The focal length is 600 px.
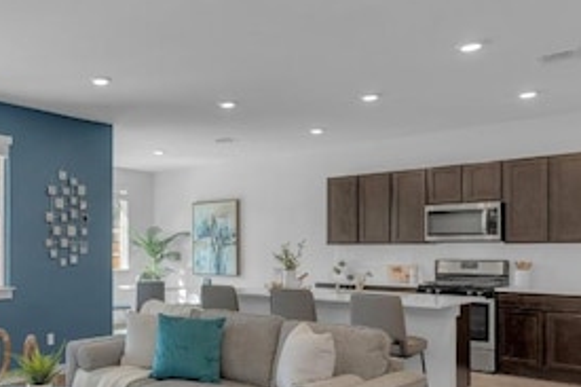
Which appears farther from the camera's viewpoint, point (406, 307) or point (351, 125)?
point (351, 125)

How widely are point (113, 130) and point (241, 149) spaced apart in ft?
6.92

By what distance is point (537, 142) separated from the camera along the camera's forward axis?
23.3 feet

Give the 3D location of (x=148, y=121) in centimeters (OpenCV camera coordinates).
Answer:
(-150, -75, 624)

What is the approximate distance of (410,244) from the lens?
7.51m

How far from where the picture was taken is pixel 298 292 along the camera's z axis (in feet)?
15.8

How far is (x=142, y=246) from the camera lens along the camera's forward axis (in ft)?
30.5

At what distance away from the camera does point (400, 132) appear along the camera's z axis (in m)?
7.45

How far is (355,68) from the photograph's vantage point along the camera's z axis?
16.0 ft

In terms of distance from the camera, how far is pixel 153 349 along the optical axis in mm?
3775

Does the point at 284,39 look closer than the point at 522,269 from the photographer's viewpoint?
Yes

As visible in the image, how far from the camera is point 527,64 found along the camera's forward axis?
16.6 ft

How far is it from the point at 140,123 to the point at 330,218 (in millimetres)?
2869

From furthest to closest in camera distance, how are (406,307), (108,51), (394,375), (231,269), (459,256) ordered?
(231,269) > (459,256) > (406,307) > (108,51) > (394,375)

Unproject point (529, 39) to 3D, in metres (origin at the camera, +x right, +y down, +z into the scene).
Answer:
(1.46, -0.96, 4.47)

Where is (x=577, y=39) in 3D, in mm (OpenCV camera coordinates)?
(1763, -961, 4555)

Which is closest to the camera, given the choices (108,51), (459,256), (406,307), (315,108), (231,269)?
(108,51)

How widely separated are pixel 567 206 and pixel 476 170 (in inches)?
36.4

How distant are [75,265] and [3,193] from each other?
1.05m

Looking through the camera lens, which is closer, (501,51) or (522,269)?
(501,51)

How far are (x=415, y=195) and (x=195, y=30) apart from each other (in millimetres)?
4261

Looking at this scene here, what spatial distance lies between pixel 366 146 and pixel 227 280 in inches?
111

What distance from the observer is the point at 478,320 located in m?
6.62
